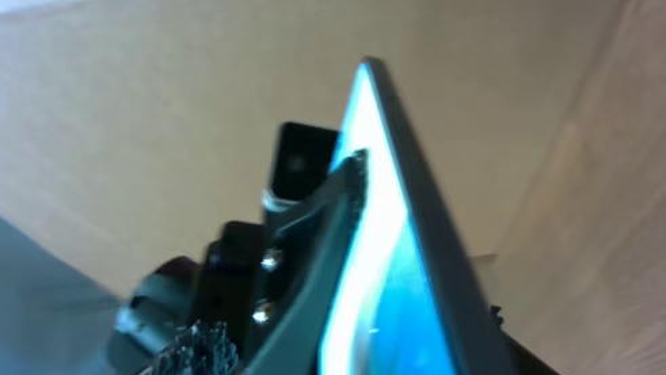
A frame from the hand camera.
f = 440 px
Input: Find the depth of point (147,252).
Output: 0.702 meters
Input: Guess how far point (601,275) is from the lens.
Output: 0.523 meters
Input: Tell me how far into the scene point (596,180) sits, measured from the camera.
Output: 0.501 meters
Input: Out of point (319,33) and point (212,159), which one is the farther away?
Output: point (212,159)
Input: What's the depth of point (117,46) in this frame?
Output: 0.400 meters
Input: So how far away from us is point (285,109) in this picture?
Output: 0.485 meters
